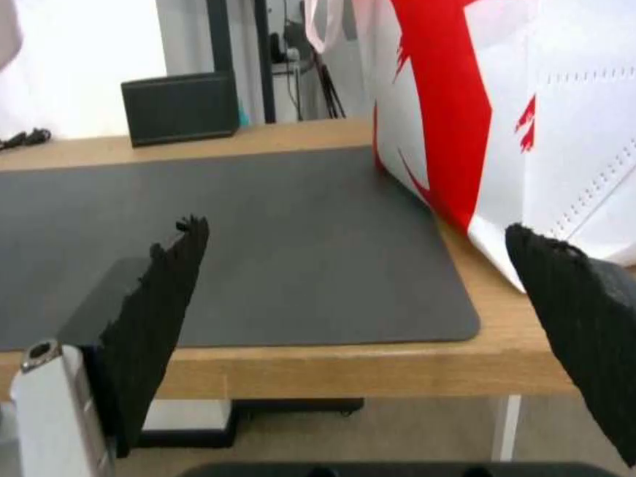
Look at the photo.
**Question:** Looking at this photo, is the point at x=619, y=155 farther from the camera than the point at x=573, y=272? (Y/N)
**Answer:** Y

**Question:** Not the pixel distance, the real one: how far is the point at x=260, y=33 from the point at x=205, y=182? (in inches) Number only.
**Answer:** 43.6

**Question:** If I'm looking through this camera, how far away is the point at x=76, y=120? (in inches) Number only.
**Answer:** 34.7

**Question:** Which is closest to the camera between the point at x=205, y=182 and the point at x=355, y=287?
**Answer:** point at x=355, y=287

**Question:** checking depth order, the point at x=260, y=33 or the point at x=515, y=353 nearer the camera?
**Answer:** point at x=515, y=353

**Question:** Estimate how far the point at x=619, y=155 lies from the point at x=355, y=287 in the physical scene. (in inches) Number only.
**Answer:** 6.8

